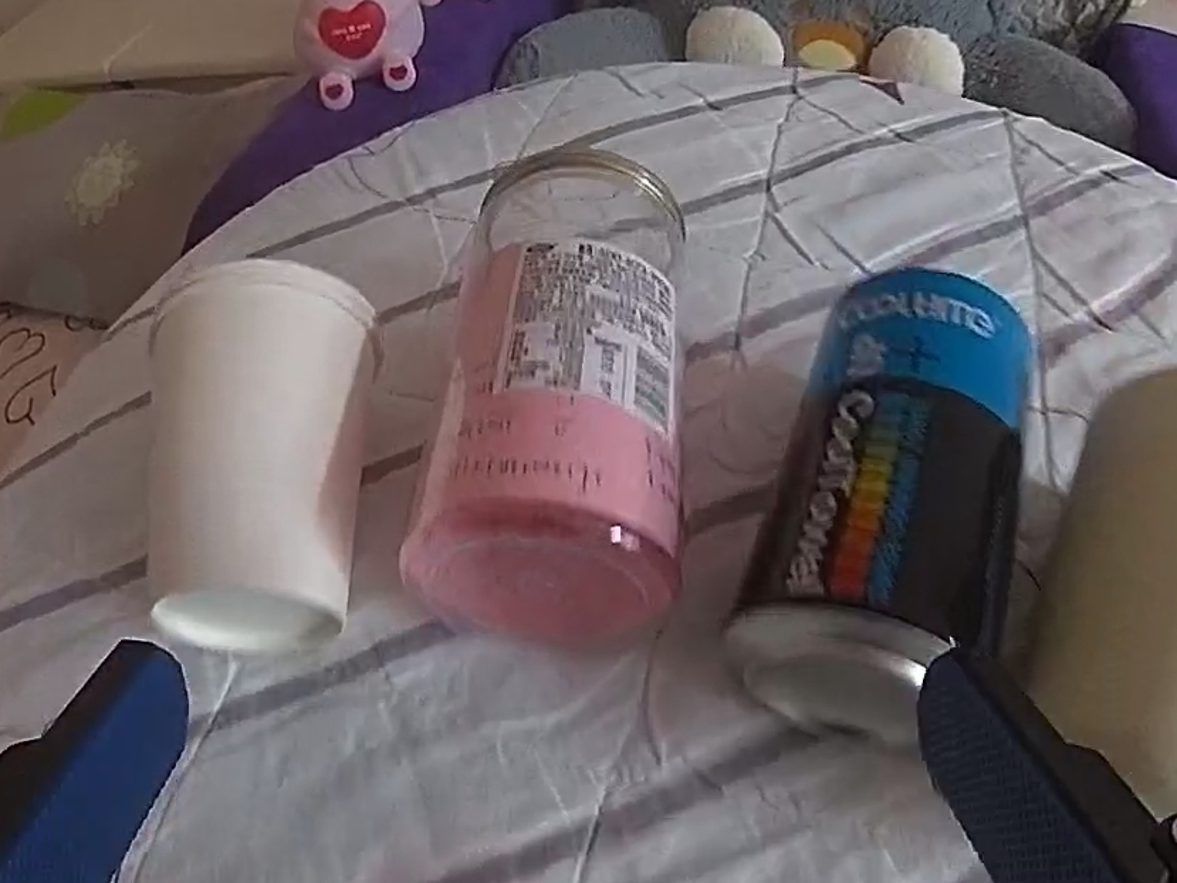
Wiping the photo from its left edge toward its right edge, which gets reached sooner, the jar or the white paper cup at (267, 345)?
the white paper cup
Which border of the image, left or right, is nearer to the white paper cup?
left
